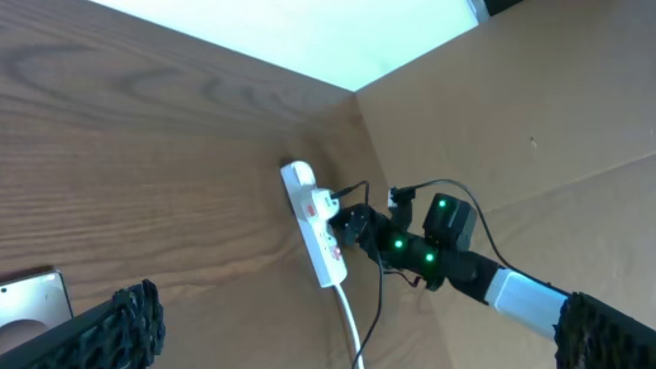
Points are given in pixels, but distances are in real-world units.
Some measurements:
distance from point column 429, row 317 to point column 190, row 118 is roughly 717mm
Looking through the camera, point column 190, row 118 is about 547mm away.
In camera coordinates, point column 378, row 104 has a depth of 1043mm.
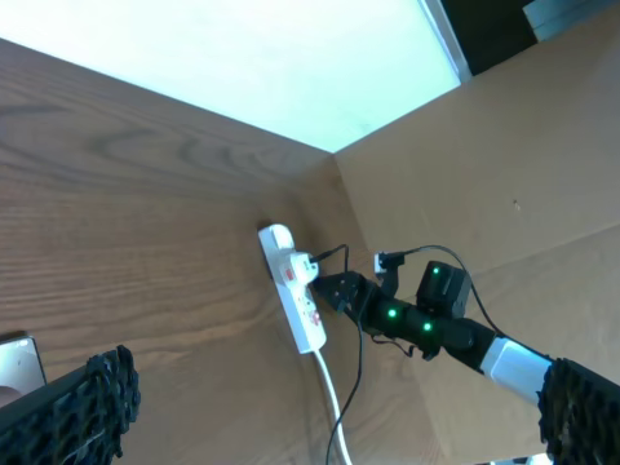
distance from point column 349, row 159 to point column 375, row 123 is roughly 122mm
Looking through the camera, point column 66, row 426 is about 78mm away.
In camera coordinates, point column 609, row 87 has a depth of 766mm.
